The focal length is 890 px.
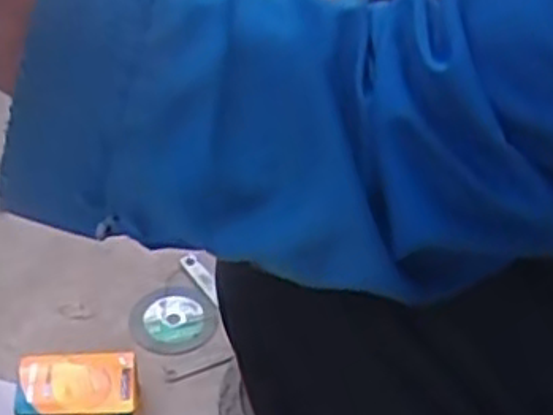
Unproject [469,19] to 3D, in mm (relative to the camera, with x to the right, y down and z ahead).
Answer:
(71, -69, 330)

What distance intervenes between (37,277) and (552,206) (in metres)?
0.781

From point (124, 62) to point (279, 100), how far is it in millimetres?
61

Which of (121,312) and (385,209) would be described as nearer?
(385,209)

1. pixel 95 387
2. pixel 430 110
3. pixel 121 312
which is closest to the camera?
pixel 430 110

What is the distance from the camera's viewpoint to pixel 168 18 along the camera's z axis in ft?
1.040

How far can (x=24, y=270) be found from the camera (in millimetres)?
1028

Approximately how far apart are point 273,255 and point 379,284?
0.047m

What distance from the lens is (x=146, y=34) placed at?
0.315 m

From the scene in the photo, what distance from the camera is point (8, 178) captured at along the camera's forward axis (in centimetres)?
35.2

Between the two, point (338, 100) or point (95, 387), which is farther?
point (95, 387)

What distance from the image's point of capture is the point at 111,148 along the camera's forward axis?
0.335m

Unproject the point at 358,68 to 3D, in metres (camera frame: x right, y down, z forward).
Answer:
(0.032, -0.054, 0.350)

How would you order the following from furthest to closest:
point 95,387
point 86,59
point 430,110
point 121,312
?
1. point 121,312
2. point 95,387
3. point 430,110
4. point 86,59

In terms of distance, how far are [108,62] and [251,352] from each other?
0.170 meters

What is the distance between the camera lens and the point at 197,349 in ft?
3.091

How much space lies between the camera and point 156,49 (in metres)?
0.318

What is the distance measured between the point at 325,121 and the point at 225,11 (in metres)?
0.058

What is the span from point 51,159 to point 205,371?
2.005 ft

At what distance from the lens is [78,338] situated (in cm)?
95.8

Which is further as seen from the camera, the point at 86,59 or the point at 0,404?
the point at 0,404

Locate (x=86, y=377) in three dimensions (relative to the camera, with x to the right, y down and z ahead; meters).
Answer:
(-0.185, 0.166, 0.853)

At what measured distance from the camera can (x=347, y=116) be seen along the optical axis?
1.149 feet
